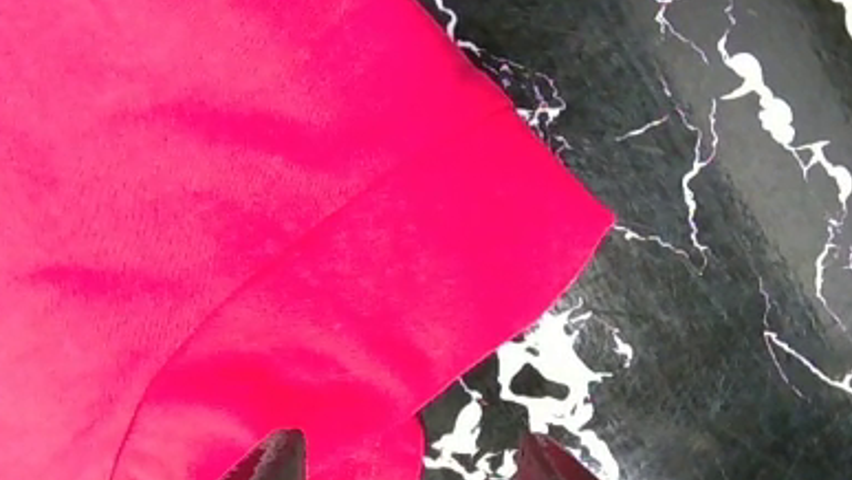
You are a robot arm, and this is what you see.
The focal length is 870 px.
Prompt: How far is it, along the gripper's heading, from the fingertips to the red cloth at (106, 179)?
A) 55 mm B) 114 mm
Response: B)

Prompt: So is the red cloth left of the fingers, or right of them?
A) right B) left
Response: B)

